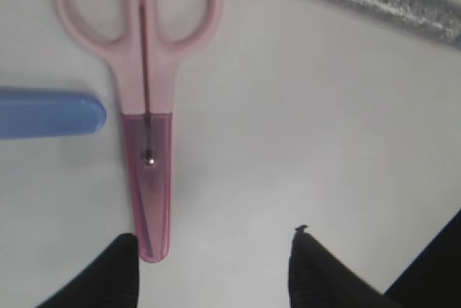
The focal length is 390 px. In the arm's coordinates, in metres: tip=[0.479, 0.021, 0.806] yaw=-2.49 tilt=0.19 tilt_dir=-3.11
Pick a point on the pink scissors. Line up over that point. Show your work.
Pink scissors: at (142, 60)
Spot straight below the gripper: (196, 181)
Error right in the image ≈ -0.018 m
Error up in the image ≈ 0.052 m
Image right, in the arm's axes = (cos(yaw), sin(yaw)) = (cos(-2.49), sin(-2.49)) = (-0.795, -0.606)
Image up, in the arm's axes = (-sin(yaw), cos(yaw)) = (0.606, -0.795)
Move = error right · image right + error up · image up = -0.018 · (-0.795, -0.606) + 0.052 · (0.606, -0.795) = (0.046, -0.030) m
Goal = tip + move = (0.479, 0.021) + (0.046, -0.030) = (0.525, -0.009) m
Length of the move = √(0.046² + (-0.030)²) = 0.055 m
Already lined up (within 0.02 m)? 0.055 ≥ 0.02, so no
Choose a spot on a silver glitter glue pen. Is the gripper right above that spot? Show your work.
Silver glitter glue pen: at (416, 11)
Spot straight below the gripper: (196, 181)
Error right in the image ≈ 0.085 m
Error up in the image ≈ 0.066 m
Image right, in the arm's axes = (cos(yaw), sin(yaw)) = (cos(-2.49), sin(-2.49)) = (-0.795, -0.606)
Image up, in the arm's axes = (-sin(yaw), cos(yaw)) = (0.606, -0.795)
Move = error right · image right + error up · image up = 0.085 · (-0.795, -0.606) + 0.066 · (0.606, -0.795) = (-0.028, -0.104) m
Goal = tip + move = (0.479, 0.021) + (-0.028, -0.104) = (0.451, -0.083) m
Length of the move = √((-0.028)² + (-0.104)²) = 0.108 m
Lined up (within 0.02 m)? 0.108 ≥ 0.02, so no
